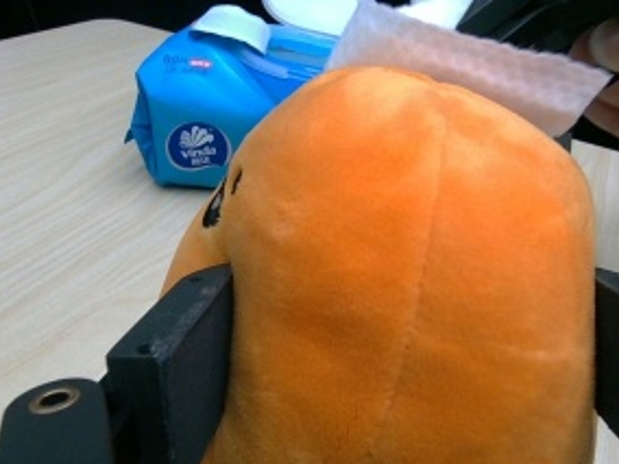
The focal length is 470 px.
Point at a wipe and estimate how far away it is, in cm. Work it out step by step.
Pixel: (545, 86)
Endpoints: (346, 32), (588, 104)
Apparent span = sqrt((588 - 346)^2 + (104 - 32)^2) = 252 px
True span ≈ 5.6 cm
Distance from the camera = focal length * true span / apparent span = 470 * 5.6 / 252 = 10.4 cm
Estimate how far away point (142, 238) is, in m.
0.248
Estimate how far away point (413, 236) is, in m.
0.071
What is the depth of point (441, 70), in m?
0.103
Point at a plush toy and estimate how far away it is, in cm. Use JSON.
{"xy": [395, 218], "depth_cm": 7.1}
